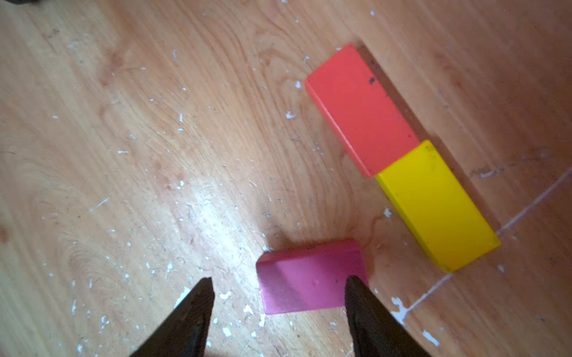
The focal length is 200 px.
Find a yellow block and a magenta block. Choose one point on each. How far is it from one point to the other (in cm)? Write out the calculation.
Yellow block: pixel (447, 225), depth ~ 10.1 cm
Magenta block: pixel (302, 277), depth ~ 11.3 cm
Gap across the image ~ 7.8 cm
Depth gap = 11.3 - 10.1 = 1.2 cm
Straight-line distance = sqrt(gap across the image**2 + depth gap**2) = sqrt(7.8**2 + 1.2**2) = 7.9 cm
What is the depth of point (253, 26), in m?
0.13
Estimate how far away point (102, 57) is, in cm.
15.4
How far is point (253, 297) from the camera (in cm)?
13.7
